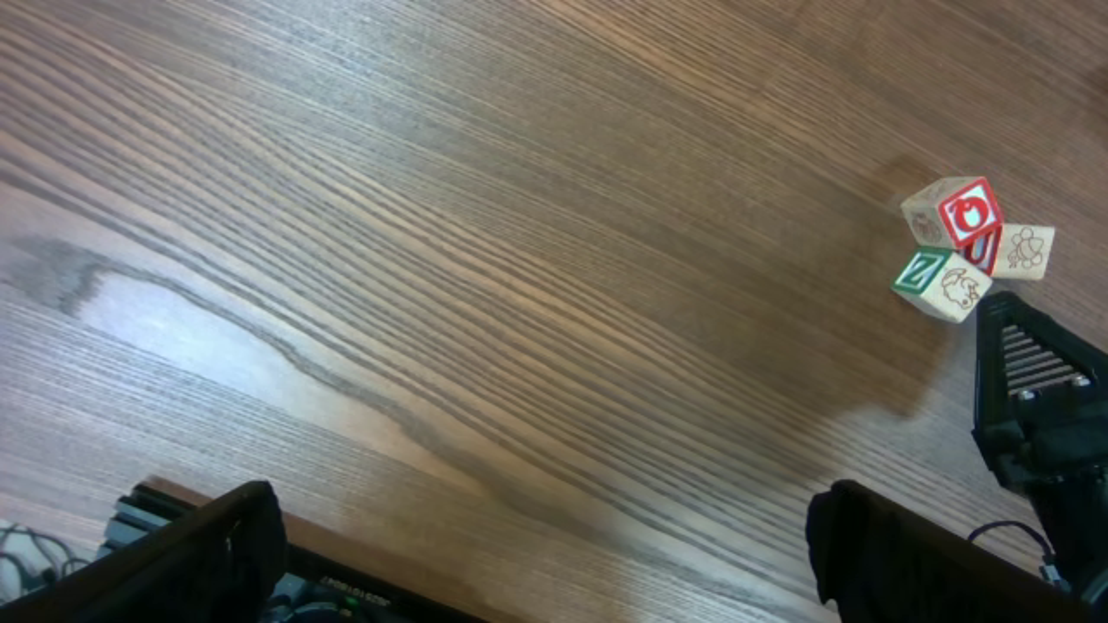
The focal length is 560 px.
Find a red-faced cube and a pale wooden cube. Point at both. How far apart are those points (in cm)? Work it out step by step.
Red-faced cube: pixel (953, 213), depth ≈ 30.1 cm
Pale wooden cube: pixel (940, 284), depth ≈ 30.8 cm
Difference in the image plane ≈ 3.8 cm
Depth difference = 30.8 - 30.1 = 0.7 cm
Total distance = √(difference in the image plane² + depth difference²) = √(3.8² + 0.7²) = 3.9 cm
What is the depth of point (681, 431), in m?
0.352
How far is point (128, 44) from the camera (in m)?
0.294
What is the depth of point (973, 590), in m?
0.063
